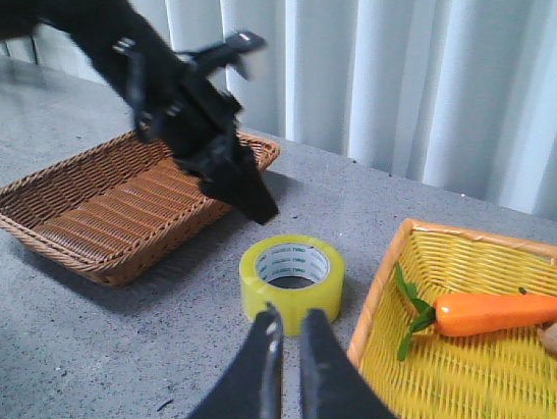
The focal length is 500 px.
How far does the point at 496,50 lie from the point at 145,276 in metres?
0.525

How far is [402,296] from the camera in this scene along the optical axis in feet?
1.634

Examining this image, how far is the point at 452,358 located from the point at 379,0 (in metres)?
0.487

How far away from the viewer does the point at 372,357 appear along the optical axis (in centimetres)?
41.7

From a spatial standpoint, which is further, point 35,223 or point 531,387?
point 35,223

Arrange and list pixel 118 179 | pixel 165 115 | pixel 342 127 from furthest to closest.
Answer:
pixel 342 127, pixel 118 179, pixel 165 115

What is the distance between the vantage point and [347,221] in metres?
0.677

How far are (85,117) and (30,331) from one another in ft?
1.923

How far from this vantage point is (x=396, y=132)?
31.40 inches

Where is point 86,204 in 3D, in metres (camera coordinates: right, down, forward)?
(-0.270, -0.007, 0.707)

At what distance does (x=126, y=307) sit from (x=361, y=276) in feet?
0.875

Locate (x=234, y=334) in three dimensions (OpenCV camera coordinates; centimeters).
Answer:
(-4.5, 12.8, 51.0)

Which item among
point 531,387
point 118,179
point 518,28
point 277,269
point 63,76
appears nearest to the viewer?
point 531,387

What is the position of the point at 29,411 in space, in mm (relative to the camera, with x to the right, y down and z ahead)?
(-217, 175, 440)

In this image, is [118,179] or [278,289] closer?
[278,289]

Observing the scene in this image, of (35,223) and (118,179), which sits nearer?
(35,223)

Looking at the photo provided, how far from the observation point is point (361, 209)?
703 millimetres

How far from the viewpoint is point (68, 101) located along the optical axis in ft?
3.532

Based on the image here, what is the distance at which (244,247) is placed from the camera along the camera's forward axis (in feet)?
2.078

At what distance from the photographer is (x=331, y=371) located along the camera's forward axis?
83 millimetres

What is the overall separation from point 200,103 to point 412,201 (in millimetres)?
420

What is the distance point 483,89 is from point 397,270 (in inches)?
12.84

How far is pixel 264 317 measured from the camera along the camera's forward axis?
0.342ft
